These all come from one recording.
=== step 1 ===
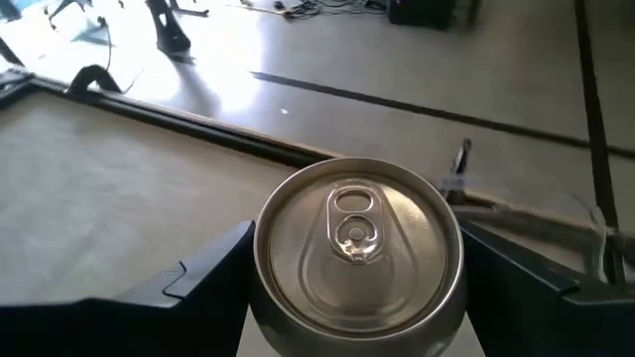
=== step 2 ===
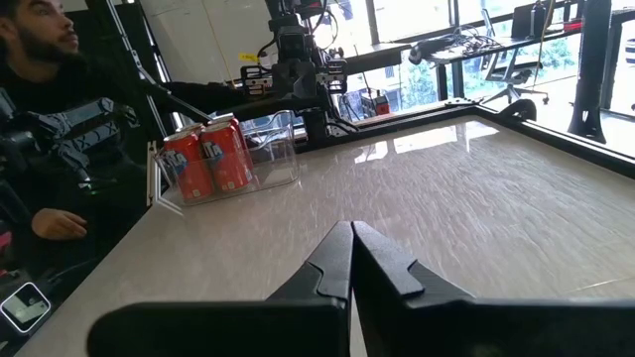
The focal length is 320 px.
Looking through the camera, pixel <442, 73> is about 2.8 m away.
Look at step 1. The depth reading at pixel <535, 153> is 1.4 m.
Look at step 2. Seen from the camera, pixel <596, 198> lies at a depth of 0.4 m.
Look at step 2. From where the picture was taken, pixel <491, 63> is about 2.9 m away.
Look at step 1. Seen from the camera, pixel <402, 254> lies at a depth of 0.1 m.
